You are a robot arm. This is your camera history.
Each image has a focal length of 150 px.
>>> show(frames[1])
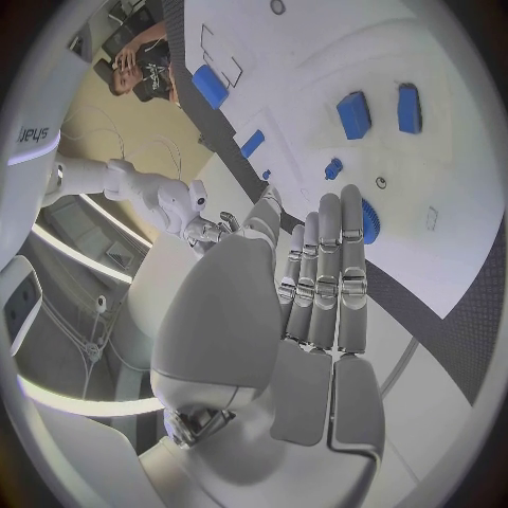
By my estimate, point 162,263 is 115.4 cm from the camera.
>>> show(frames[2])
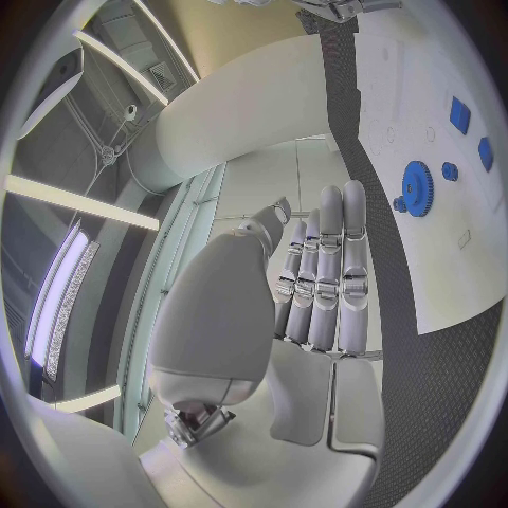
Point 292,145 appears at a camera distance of 155.7 cm.
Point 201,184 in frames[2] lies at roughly 206.5 cm from the camera.
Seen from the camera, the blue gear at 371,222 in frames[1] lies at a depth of 12.6 cm.
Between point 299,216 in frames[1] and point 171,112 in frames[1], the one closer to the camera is point 299,216 in frames[1].
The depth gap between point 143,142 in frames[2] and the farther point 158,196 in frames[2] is 55.9 cm.
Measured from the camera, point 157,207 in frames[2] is 172.1 cm away.
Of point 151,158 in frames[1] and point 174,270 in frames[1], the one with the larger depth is point 151,158 in frames[1].
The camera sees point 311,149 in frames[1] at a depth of 14.3 cm.
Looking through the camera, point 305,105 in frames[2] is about 83.4 cm away.
